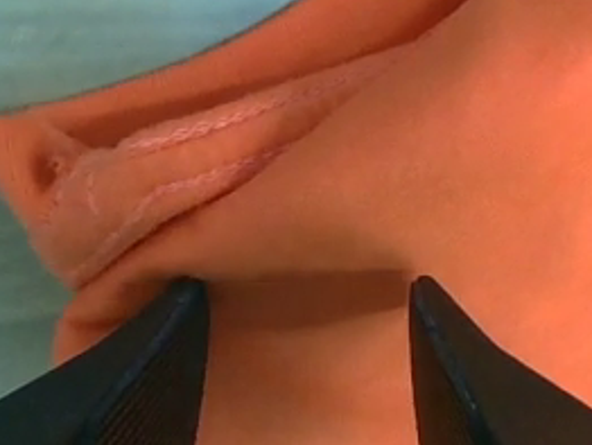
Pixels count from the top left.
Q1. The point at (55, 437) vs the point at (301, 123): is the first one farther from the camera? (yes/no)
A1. No

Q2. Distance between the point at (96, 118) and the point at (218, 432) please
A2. Approximately 60 mm

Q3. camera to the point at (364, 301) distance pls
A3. Approximately 155 mm

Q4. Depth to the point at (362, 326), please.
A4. Approximately 157 mm

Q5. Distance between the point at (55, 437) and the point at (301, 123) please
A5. Approximately 79 mm

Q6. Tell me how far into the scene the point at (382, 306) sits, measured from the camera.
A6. Approximately 156 mm

